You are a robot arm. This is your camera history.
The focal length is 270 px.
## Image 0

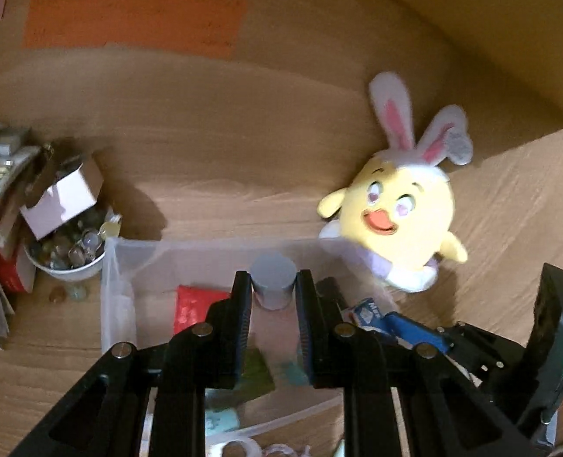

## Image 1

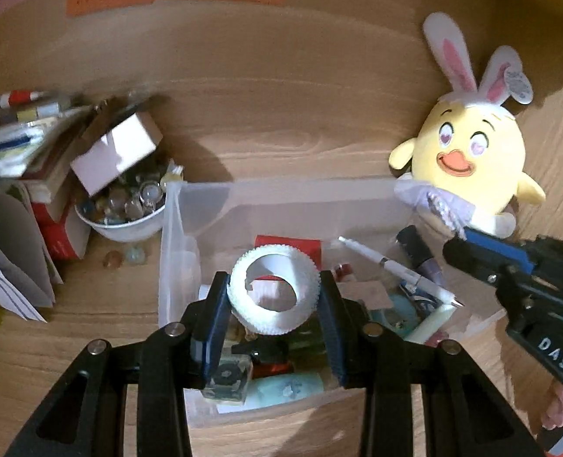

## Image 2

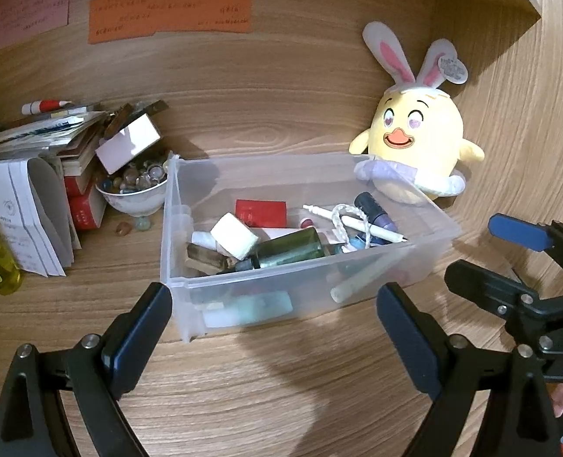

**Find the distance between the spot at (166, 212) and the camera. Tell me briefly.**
190 mm, roughly.

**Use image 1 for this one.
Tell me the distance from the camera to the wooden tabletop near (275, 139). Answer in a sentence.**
It's 294 mm away.

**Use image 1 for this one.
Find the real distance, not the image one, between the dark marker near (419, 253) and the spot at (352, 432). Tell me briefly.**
~183 mm

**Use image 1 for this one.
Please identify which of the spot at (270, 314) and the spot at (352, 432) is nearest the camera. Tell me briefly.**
Looks like the spot at (270, 314).

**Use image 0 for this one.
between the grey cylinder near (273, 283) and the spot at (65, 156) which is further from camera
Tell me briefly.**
The spot at (65, 156), I'd say.

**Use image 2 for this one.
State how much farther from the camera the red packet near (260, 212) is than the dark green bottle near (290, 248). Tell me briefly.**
68 mm, approximately.

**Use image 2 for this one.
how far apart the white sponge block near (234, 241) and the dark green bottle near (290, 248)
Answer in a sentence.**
I'd say 46 mm.

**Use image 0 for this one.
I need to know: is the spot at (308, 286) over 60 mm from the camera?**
Yes.

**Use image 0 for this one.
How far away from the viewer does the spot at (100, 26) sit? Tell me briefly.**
Roughly 136 mm from the viewpoint.

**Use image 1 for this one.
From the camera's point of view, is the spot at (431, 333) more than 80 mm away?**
Yes.

